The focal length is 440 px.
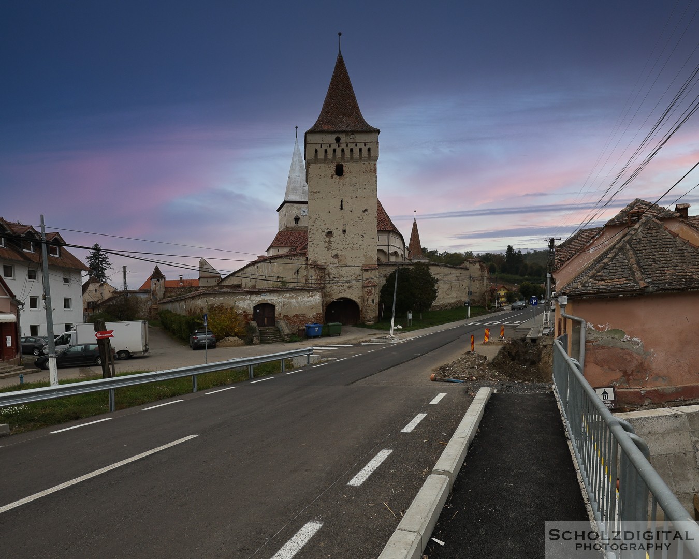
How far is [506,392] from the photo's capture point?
10195 millimetres

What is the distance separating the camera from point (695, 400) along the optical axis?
10977 millimetres

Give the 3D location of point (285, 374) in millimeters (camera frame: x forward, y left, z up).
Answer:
(15859, 2328, -3478)

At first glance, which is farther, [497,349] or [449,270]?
[449,270]

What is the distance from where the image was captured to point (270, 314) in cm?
3691

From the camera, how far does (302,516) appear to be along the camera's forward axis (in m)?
4.39

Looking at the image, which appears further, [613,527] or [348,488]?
[348,488]

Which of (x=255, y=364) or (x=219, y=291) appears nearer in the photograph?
(x=255, y=364)

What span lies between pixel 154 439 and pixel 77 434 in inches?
76.4

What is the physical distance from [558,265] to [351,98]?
97.3ft

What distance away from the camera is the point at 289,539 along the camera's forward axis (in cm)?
397

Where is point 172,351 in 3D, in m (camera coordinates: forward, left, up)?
(29.83, 12.14, -4.95)

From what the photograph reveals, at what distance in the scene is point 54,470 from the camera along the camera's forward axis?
606 cm

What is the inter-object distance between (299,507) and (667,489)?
11.2 ft

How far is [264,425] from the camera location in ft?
26.7

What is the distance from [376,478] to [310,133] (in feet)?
133

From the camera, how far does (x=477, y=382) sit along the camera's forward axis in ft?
39.4

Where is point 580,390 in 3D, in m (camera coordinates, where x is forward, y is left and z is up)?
(5.32, -2.83, -1.35)

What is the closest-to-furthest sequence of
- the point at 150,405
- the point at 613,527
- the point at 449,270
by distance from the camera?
the point at 613,527 < the point at 150,405 < the point at 449,270

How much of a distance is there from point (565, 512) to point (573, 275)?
1857 centimetres

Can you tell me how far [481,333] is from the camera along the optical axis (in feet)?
107

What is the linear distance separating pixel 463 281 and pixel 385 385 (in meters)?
50.9

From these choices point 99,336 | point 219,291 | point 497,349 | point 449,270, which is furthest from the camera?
point 449,270
